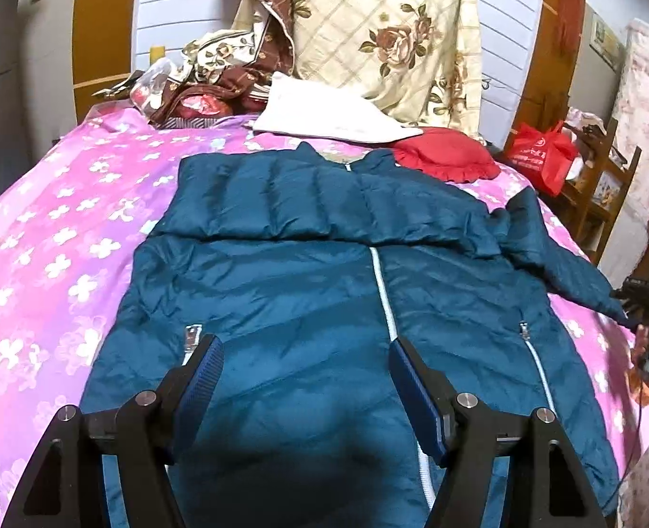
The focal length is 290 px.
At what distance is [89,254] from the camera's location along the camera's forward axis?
280 millimetres

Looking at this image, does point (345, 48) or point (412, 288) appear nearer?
point (412, 288)

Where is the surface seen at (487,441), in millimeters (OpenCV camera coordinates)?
(43, 45, 57)

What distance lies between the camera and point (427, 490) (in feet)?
0.479

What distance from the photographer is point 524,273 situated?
341 mm

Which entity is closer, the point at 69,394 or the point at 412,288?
the point at 69,394

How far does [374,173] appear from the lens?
19.84 inches

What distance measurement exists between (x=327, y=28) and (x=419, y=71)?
1.220 ft

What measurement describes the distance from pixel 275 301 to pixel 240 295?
1.29 inches

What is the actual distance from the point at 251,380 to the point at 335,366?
0.064 metres

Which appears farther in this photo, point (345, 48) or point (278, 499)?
point (345, 48)

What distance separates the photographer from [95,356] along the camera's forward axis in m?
0.194

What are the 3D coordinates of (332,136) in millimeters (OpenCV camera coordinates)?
(22, -318, 683)

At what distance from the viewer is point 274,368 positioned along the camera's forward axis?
20.5cm

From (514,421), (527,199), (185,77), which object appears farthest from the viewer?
(185,77)

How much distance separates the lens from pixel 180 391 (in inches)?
2.91

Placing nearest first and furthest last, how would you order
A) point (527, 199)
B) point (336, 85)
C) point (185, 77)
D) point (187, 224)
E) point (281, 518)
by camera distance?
point (281, 518), point (187, 224), point (527, 199), point (185, 77), point (336, 85)

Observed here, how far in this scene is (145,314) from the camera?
0.712 ft

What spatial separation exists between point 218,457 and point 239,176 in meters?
0.292

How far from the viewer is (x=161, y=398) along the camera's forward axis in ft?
0.228

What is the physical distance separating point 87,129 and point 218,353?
34.02 inches

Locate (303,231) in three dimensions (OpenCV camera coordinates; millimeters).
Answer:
(-23, -36, 318)

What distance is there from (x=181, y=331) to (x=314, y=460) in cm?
14.7
